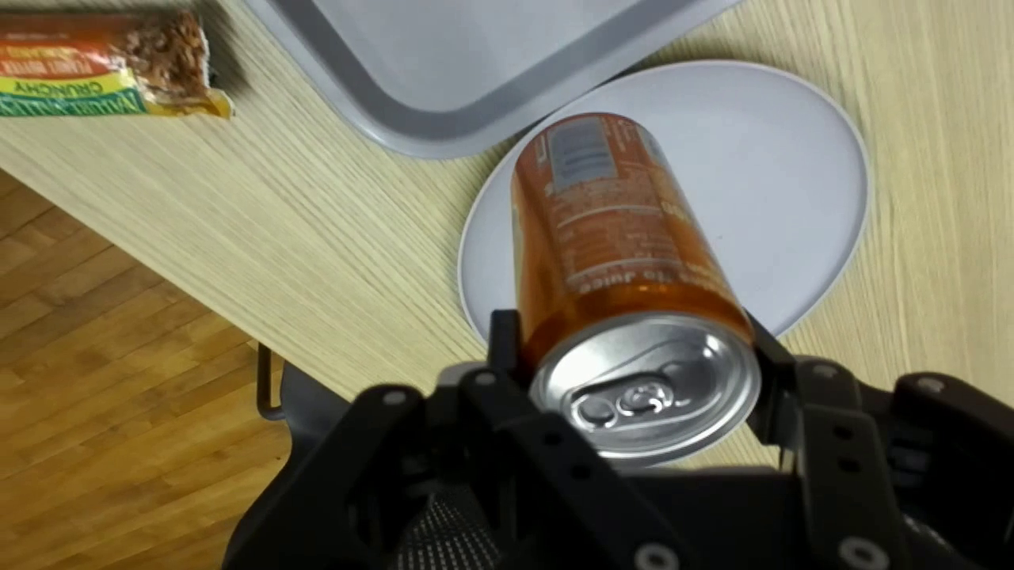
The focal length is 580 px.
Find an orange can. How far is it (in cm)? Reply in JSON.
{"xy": [628, 305], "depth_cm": 11.8}
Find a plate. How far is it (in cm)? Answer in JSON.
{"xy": [755, 133], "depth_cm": 33.5}
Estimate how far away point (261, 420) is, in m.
1.584
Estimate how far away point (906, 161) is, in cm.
36.6
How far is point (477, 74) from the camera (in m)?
0.297
